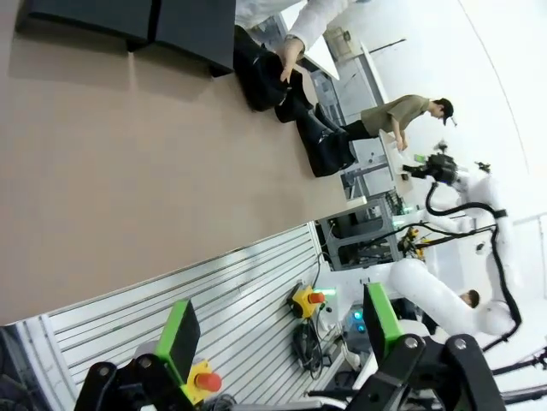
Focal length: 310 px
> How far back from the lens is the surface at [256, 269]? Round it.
roughly 0.85 m
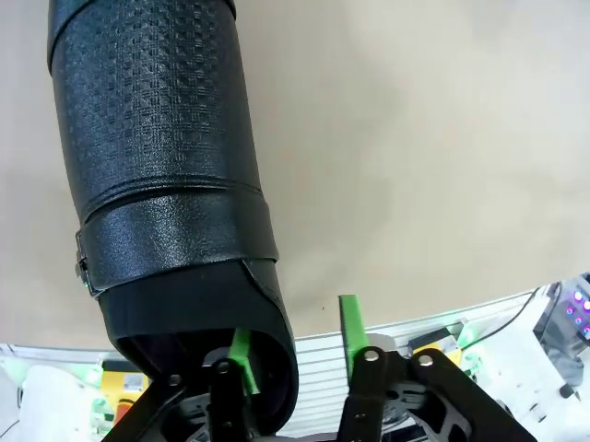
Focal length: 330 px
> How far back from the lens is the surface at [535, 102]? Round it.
roughly 0.18 m
